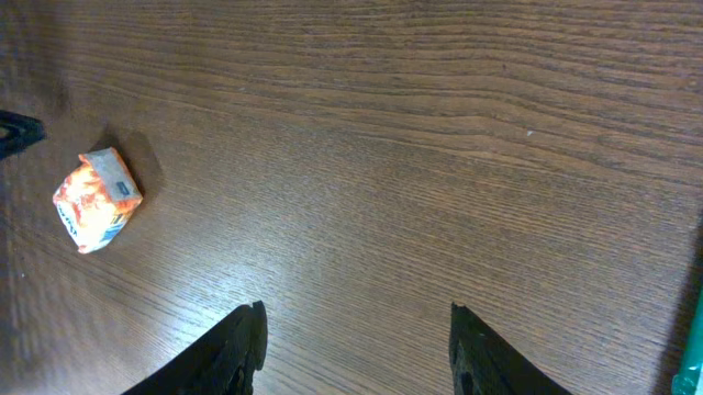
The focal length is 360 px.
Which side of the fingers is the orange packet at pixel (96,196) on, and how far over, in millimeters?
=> Left 178mm
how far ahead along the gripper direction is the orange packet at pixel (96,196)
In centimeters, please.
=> 15.2cm
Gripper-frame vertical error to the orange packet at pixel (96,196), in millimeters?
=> Down 32mm
